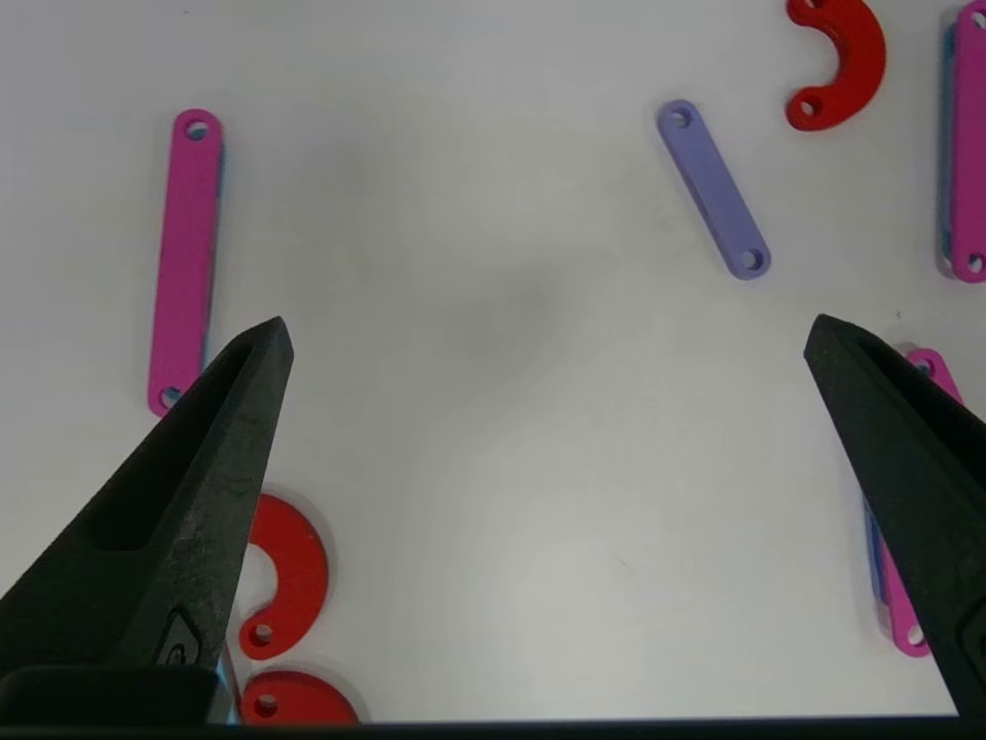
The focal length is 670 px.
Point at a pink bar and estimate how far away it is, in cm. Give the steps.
Location: (196, 130)
Endpoints: (159, 260), (212, 265)
Span in pixels = √((212 - 159)² + (265 - 260)²) = 53 px
Physical span ≈ 2.2 cm
Depth = focal length · physical span / span in pixels = 670 · 2.2 / 53 = 27.8 cm
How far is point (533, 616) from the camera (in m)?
0.289
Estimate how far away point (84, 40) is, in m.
0.291
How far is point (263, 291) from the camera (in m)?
0.289
